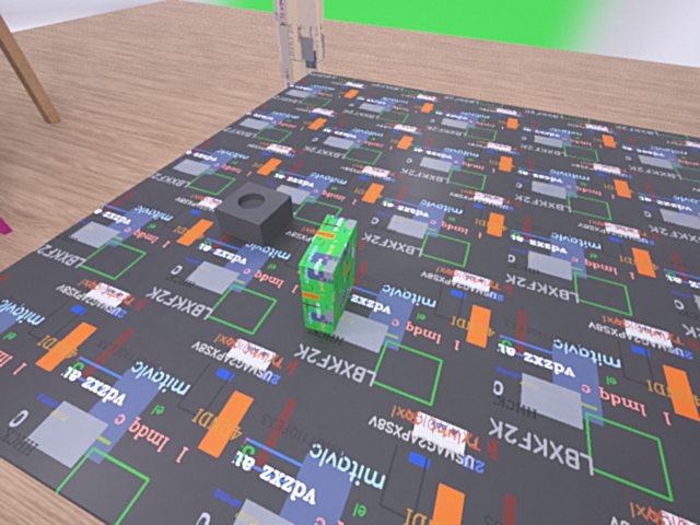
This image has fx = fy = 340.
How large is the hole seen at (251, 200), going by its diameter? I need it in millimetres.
42 mm.
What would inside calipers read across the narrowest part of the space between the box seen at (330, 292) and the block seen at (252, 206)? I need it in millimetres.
117 mm.
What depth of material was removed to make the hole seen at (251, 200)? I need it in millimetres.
12 mm.
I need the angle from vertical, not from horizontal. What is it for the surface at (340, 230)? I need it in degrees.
90°.
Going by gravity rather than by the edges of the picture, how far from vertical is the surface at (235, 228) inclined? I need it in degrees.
0°.
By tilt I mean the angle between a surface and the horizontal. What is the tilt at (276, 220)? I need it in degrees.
90°.
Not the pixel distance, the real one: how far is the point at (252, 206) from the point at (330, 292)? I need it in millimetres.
255 mm.
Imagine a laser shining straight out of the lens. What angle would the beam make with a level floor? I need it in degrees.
46°.
